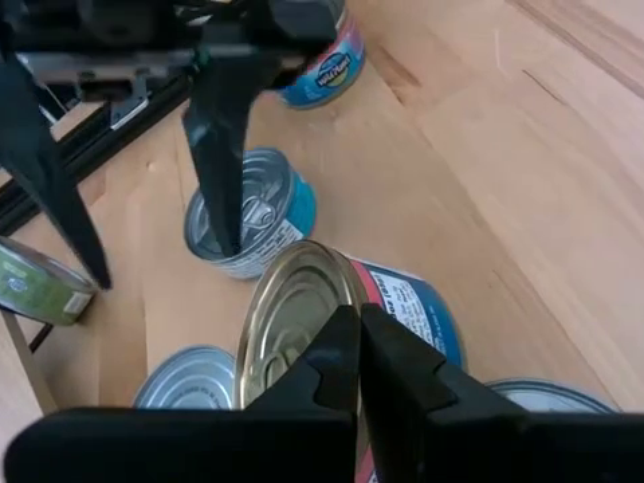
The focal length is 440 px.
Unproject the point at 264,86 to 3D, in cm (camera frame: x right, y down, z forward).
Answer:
(-2.3, -6.3, 17.7)

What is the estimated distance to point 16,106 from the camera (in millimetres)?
130

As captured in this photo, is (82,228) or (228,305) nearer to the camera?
(82,228)

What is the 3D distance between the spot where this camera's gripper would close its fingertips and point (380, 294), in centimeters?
2.0

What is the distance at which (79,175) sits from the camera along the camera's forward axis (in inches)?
18.34

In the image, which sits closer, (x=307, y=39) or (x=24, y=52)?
(x=24, y=52)

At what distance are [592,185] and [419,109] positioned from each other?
0.116 m

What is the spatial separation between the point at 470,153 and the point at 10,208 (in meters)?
0.503

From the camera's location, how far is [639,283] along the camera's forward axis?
0.575 feet

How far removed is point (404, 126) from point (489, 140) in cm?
5.6

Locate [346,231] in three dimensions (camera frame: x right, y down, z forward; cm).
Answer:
(1.5, -0.6, 26.2)

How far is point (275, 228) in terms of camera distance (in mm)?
251

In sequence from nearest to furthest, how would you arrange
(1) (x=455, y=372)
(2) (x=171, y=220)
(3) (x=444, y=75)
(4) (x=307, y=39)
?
(1) (x=455, y=372) → (4) (x=307, y=39) → (3) (x=444, y=75) → (2) (x=171, y=220)

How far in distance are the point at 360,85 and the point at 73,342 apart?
0.983ft

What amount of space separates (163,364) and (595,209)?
232 mm

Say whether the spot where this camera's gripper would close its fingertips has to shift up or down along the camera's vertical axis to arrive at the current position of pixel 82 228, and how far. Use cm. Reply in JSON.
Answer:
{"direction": "up", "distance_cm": 2.5}

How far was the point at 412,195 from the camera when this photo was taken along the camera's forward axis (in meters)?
0.251

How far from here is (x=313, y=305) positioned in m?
0.126

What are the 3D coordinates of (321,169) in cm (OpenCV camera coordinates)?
(-0.1, -4.9, 29.7)

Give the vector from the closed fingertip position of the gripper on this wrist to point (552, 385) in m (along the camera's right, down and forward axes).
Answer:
(0.071, 0.031, 0.043)

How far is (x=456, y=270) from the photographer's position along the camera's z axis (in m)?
0.217

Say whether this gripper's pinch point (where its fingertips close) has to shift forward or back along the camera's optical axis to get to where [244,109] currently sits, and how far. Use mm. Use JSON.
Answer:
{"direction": "forward", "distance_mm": 64}

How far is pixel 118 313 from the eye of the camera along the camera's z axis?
33.2 cm

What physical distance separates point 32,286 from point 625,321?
34.8 cm

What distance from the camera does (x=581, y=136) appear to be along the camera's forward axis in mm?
217

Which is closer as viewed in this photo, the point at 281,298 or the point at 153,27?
the point at 281,298

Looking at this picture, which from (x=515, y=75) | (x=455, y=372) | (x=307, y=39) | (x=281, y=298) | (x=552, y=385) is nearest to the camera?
(x=455, y=372)
